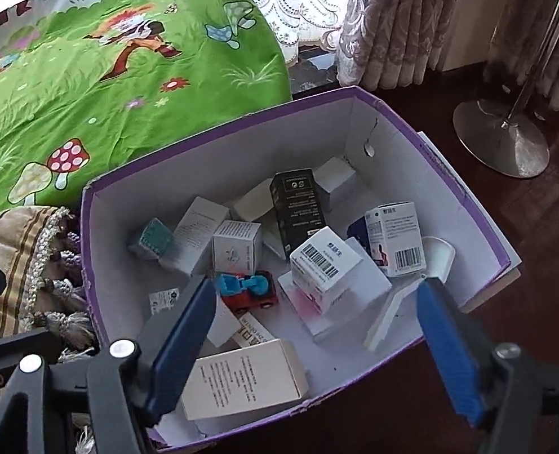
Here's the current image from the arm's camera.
What depth would a depth sensor at the camera report for the box @ 447,198? Give it in cm. Round it. Tell me briefly.
Answer:
Depth: 29 cm.
Compare the depth of the point at 488,163 and the toy car @ 250,291. Which is farther? Answer in a sentence.
Answer:
The point at 488,163 is the more distant one.
How much extra distance from the camera does the point at 544,256 have compared with the point at 439,183? Give it in cm. Round it. Tell me briefly.
Answer:
Something like 56 cm.
